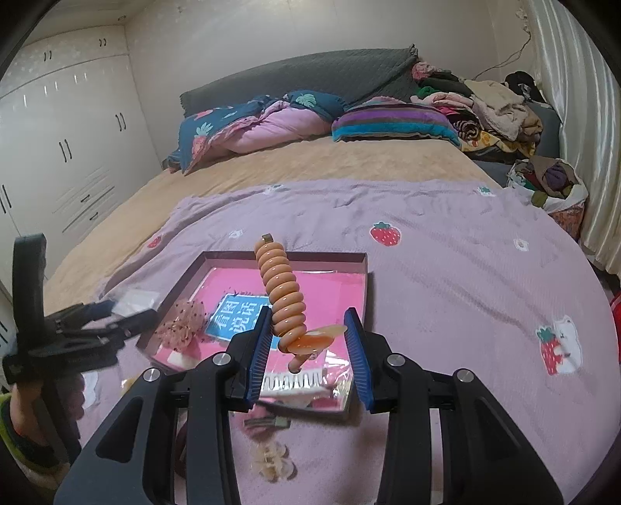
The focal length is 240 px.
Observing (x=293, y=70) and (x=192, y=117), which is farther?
(x=293, y=70)

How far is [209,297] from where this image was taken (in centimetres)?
37.6

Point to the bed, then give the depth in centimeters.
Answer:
(446, 272), 31.2 centimeters

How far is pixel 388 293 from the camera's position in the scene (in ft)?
1.024

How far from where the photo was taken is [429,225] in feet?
1.353

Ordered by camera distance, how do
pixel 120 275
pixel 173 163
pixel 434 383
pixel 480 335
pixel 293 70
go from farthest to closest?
pixel 293 70, pixel 173 163, pixel 120 275, pixel 480 335, pixel 434 383

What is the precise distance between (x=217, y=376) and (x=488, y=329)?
0.307 meters

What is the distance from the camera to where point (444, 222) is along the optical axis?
0.411m

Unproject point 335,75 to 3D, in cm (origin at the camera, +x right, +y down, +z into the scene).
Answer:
(21.3, -142.8, 149.6)

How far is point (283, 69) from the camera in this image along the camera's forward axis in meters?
1.535

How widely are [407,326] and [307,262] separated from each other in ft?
0.597

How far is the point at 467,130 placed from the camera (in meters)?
1.063

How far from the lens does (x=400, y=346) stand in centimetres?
24.9

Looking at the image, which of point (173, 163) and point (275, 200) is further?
point (173, 163)

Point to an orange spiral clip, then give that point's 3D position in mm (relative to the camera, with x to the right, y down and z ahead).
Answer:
[281,291], at (-14, 20, 129)

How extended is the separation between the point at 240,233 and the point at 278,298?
402 millimetres

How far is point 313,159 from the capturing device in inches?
34.52

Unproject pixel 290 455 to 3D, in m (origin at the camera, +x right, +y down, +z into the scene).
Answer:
(-0.018, 0.200, 0.176)

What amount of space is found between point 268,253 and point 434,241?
335 mm
